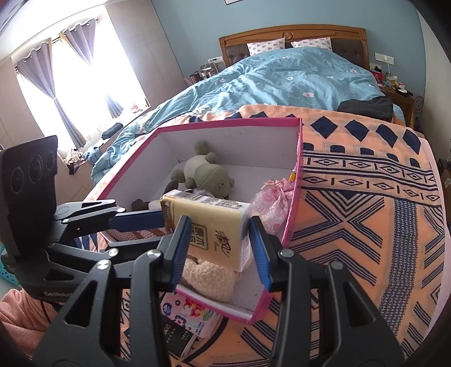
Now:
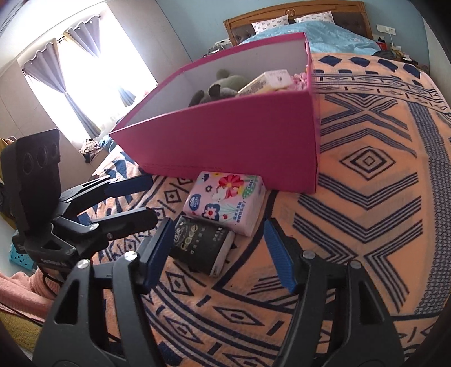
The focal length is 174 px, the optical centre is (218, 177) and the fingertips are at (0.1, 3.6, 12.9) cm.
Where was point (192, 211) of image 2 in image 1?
[165, 315]
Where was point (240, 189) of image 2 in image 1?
[201, 312]
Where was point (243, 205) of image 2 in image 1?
[203, 325]
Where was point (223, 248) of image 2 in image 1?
[189, 343]
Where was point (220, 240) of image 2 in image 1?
[186, 340]
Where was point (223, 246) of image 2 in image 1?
[189, 342]
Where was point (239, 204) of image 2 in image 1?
[199, 324]
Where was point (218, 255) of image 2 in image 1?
[185, 346]
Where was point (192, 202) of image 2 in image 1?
[165, 308]
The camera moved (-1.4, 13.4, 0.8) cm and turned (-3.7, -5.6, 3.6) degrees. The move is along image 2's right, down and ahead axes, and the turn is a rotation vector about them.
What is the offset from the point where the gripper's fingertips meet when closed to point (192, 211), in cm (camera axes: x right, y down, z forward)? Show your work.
Same point in image 1: (165, 315)
Lens distortion: too large to triangulate
Estimated depth: about 17.0 cm
Right of the camera = (x - centre x) * depth / focal length = (192 - 218) * 17.0 / 174 = -2.5 cm
Down from the camera = (y - centre y) * depth / focal length = (211 - 177) * 17.0 / 174 = 3.3 cm
From the fingertips = (right, down, depth) - fingertips = (-2.5, 3.3, 17.0) - (0.1, 3.6, 12.9) = (-2.6, -0.3, 4.1) cm
Would closing now pinch that exact spot? no
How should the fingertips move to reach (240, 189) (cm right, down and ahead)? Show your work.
Same point in image 1: (201, 312)
Lens distortion: too large to triangulate
Estimated depth: about 15.7 cm
Right of the camera = (x - centre x) * depth / focal length = (240 - 218) * 15.7 / 174 = 2.0 cm
Down from the camera = (y - centre y) * depth / focal length = (189 - 177) * 15.7 / 174 = 1.1 cm
From the fingertips = (right, down, depth) - fingertips = (2.0, 1.1, 15.7) - (0.1, 3.6, 12.9) = (1.9, -2.5, 2.8) cm
Would closing now pinch that exact spot? no
